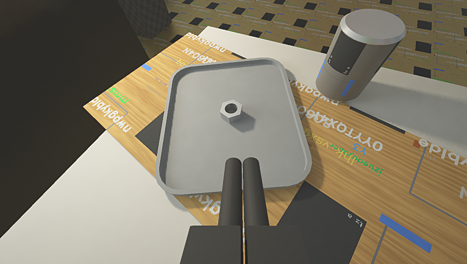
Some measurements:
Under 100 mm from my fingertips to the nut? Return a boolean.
False
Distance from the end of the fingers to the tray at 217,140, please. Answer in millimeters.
Around 140 mm
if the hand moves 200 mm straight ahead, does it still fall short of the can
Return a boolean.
False
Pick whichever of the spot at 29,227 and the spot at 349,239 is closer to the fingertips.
The spot at 349,239
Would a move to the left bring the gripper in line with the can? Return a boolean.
False
